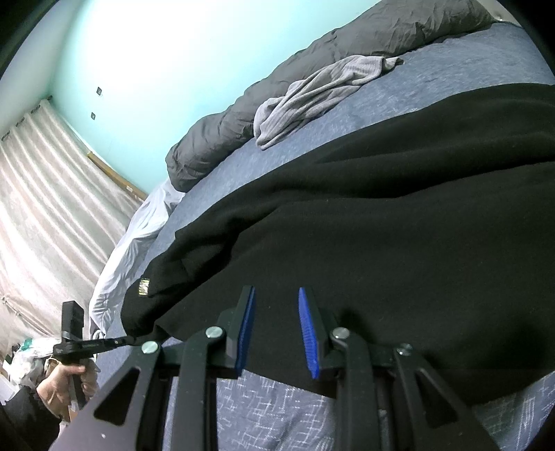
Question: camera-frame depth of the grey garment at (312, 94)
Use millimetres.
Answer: 455

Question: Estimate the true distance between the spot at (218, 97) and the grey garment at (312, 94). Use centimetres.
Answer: 81.9

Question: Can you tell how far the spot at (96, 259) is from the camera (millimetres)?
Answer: 1170

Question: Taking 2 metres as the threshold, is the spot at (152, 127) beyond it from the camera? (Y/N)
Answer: N

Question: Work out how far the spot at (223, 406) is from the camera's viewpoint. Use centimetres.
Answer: 15.9

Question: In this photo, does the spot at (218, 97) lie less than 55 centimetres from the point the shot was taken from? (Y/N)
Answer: N

